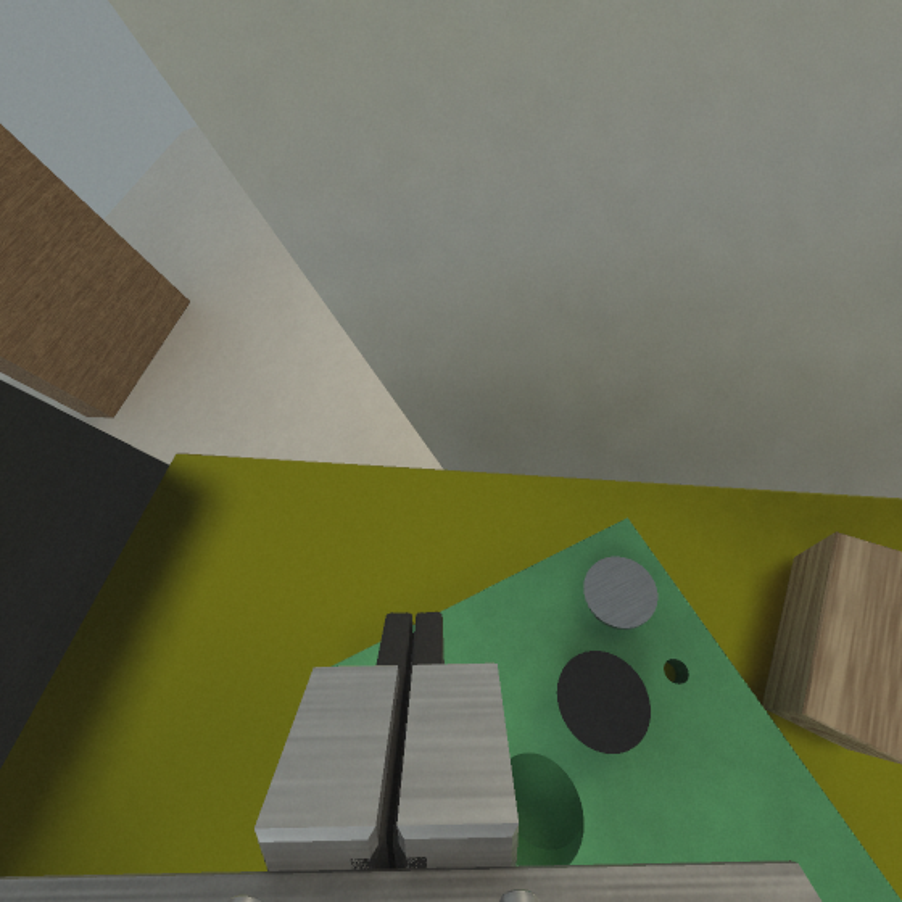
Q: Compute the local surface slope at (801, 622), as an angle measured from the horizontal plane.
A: 90°
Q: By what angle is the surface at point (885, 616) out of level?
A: 0°
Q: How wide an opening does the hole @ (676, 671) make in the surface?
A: 0.01 m
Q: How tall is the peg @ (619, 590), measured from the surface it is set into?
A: 0.01 m
